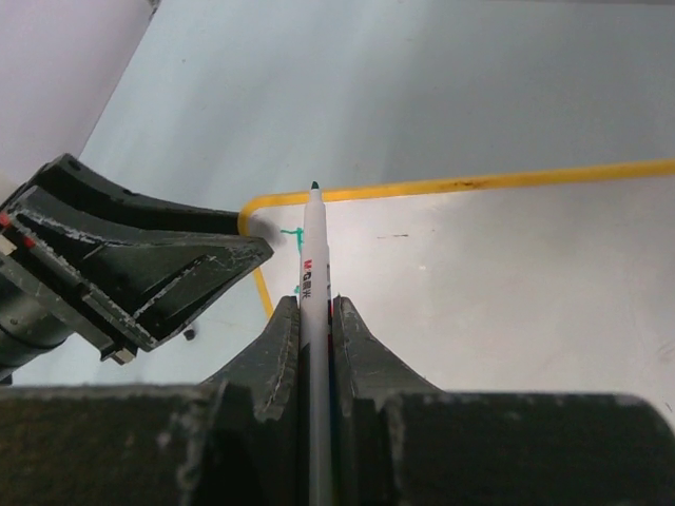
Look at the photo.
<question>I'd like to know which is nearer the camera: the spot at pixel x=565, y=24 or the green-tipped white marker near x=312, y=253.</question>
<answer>green-tipped white marker near x=312, y=253</answer>
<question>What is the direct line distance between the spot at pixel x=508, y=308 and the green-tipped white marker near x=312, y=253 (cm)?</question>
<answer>14.7</answer>
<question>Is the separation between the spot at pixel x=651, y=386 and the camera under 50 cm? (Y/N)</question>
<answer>Y</answer>
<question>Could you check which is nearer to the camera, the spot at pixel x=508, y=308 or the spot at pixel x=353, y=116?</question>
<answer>spot at pixel x=508, y=308</answer>
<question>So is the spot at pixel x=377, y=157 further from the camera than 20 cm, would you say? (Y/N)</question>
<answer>Y</answer>
